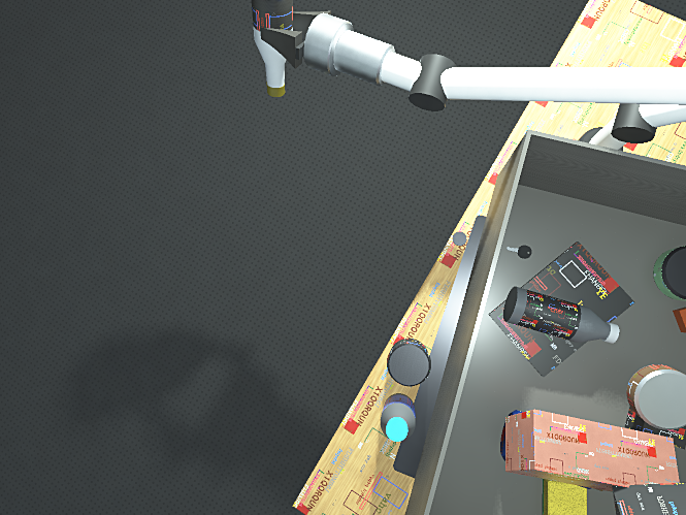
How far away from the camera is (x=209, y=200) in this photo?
1.544 metres

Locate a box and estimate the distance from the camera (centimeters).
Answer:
(586, 452), 59.9 centimeters

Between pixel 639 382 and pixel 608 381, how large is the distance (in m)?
0.094

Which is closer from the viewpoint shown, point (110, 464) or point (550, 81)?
point (550, 81)

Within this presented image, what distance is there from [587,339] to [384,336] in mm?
755

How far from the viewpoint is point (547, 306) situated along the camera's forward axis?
0.715 metres

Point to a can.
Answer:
[663,396]

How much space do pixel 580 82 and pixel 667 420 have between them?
47.5 cm

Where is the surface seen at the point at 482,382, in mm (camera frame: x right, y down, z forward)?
(228, 204, 786)

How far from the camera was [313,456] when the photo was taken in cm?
141.3

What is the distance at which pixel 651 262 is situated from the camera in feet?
2.522

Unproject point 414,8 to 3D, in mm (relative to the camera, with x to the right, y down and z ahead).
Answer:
(226, -791, 1518)

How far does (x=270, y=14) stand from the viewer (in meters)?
0.688

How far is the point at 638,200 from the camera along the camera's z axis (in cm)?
72.0

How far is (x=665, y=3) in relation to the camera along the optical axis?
1410 millimetres

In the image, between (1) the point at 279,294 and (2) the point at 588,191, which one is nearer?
(2) the point at 588,191

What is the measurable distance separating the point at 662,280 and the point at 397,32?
1.129m

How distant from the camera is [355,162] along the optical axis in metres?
1.491

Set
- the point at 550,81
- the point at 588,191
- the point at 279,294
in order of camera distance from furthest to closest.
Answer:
1. the point at 279,294
2. the point at 588,191
3. the point at 550,81
